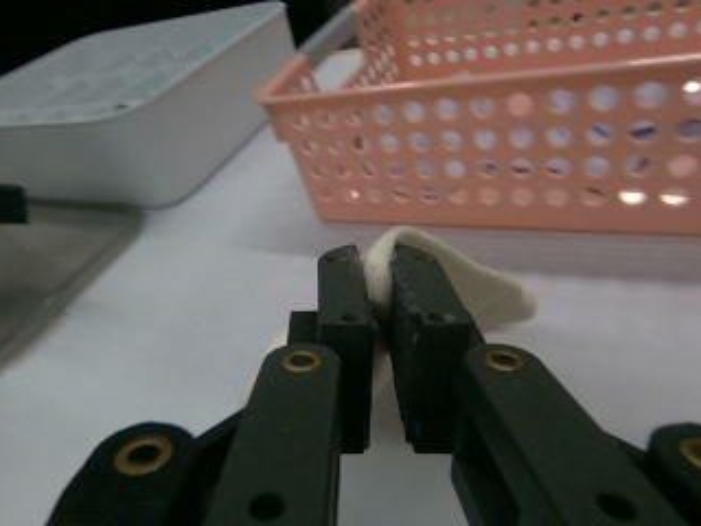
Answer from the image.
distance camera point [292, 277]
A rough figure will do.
About 26 centimeters

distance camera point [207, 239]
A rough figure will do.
About 31 centimeters

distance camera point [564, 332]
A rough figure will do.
About 19 centimeters

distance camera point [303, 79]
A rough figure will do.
About 28 centimeters

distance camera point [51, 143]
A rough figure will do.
About 34 centimeters

